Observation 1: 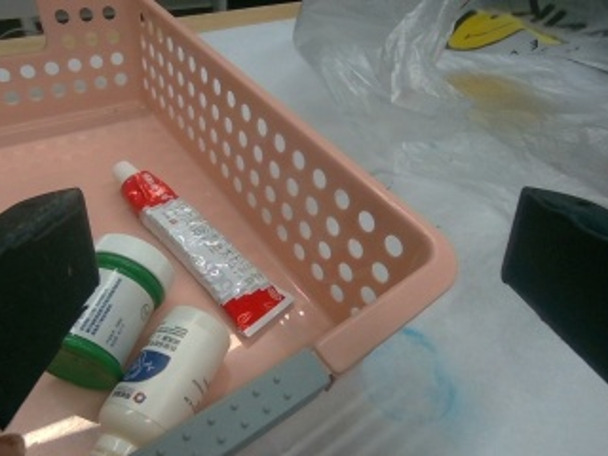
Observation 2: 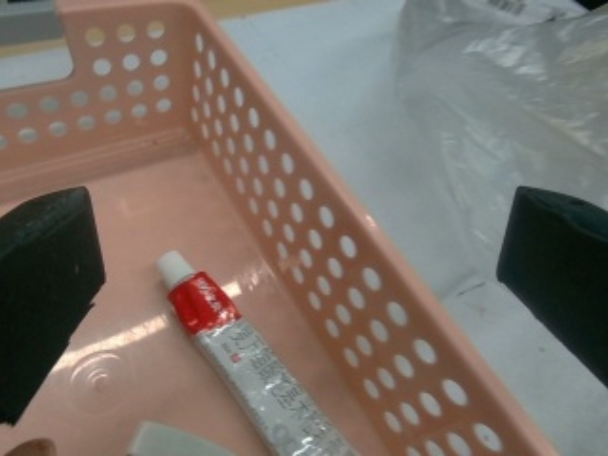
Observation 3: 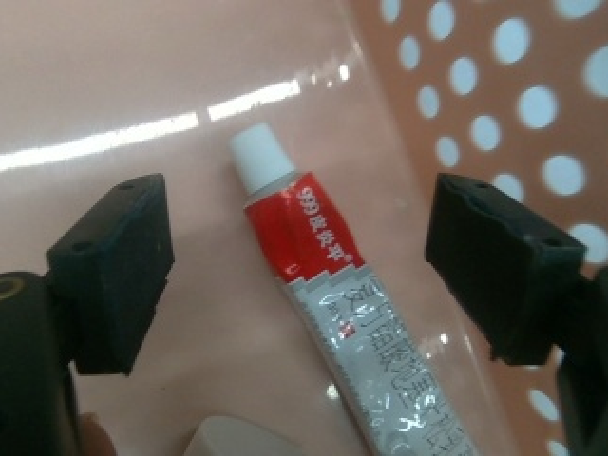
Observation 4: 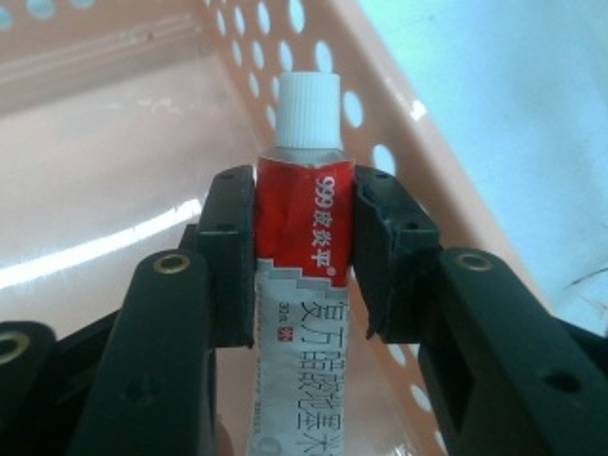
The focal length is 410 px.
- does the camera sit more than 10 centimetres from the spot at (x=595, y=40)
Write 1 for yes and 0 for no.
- 1
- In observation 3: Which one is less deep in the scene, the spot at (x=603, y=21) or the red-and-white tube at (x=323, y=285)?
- the spot at (x=603, y=21)
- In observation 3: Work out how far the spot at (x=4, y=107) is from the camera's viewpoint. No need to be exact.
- approx. 11 centimetres
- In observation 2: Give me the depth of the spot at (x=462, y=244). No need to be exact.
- approx. 26 centimetres
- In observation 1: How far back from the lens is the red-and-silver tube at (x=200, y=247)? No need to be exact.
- approx. 21 centimetres
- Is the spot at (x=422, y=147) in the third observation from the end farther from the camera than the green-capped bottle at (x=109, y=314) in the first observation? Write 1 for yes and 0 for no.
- 1
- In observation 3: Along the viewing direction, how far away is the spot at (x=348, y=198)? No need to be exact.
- approx. 13 centimetres
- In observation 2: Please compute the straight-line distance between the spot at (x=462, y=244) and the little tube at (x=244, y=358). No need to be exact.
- approx. 15 centimetres
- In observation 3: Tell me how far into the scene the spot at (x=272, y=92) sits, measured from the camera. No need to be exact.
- approx. 13 centimetres
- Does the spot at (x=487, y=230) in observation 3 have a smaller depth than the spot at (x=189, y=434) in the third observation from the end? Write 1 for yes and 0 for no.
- 1
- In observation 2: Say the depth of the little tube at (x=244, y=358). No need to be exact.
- approx. 18 centimetres
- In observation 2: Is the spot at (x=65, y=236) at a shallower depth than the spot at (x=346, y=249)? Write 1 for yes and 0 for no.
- 1
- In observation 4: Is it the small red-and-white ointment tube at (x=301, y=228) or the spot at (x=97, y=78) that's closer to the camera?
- the small red-and-white ointment tube at (x=301, y=228)
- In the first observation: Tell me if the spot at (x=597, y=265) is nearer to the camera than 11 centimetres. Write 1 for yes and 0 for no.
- 1
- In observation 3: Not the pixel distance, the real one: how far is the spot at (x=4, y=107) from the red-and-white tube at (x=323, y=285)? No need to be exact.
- approx. 10 centimetres
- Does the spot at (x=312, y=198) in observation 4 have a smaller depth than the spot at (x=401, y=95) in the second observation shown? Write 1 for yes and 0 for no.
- 1
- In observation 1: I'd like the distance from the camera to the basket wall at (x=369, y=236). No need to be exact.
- approx. 17 centimetres
